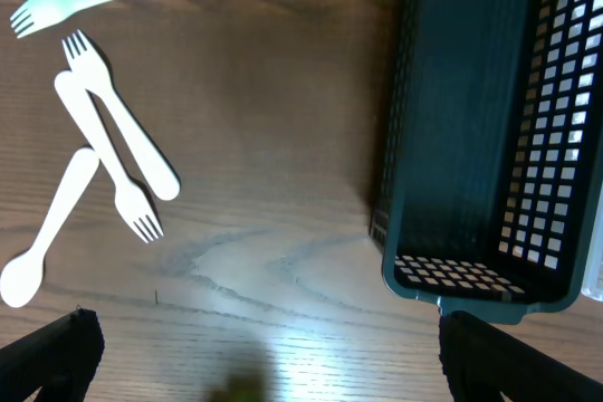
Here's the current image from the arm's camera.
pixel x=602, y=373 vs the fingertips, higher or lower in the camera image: lower
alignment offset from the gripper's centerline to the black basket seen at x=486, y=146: 188 mm to the right, 21 mm down
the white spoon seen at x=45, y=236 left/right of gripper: left
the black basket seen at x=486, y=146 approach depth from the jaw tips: 225 mm
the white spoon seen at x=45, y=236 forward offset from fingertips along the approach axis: 201 mm
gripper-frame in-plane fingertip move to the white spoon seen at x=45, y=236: 195 mm to the left, 96 mm down
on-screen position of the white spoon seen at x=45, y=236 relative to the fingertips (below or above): above
